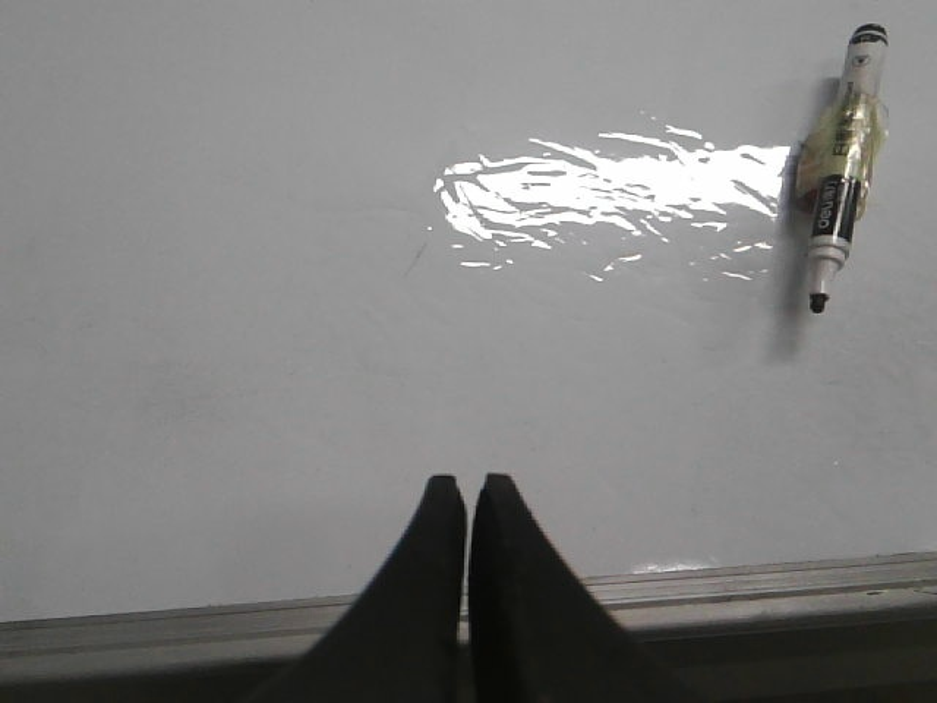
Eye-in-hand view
To center the marker seen at x=838, y=167 on the tool axis, the gripper moves 0.146 m right and 0.029 m up.
The off-center distance of the whiteboard seen at x=295, y=293 from the gripper centerline is 0.065 m left.
The gripper's remaining advance to be level with the whiteboard seen at x=295, y=293 is 0.171 m.
Ignoring sideways offset, the marker seen at x=838, y=167 is ahead of the fingertips along the gripper's axis by 0.186 m.
